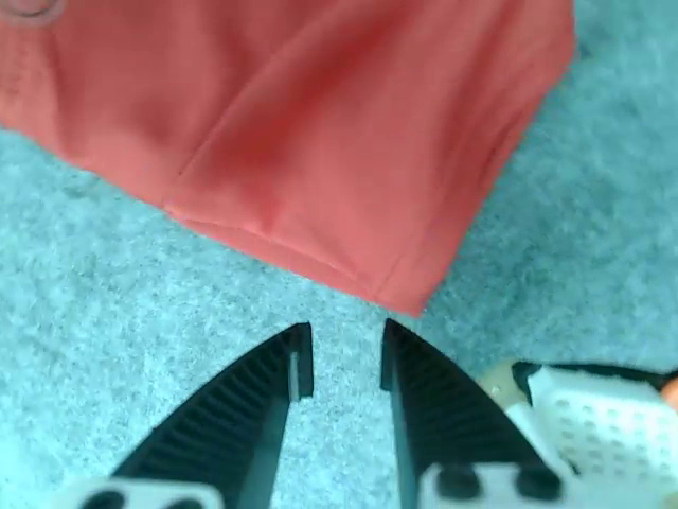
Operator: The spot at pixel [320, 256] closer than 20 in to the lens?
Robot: yes
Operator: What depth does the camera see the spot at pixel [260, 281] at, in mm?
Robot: 185 mm
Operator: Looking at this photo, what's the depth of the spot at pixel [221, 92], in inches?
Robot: 6.0 in
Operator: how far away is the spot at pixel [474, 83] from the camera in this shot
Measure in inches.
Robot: 6.1 in
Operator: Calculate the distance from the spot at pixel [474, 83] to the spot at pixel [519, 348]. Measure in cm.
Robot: 10.7 cm
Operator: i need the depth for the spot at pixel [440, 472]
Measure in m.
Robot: 0.078 m
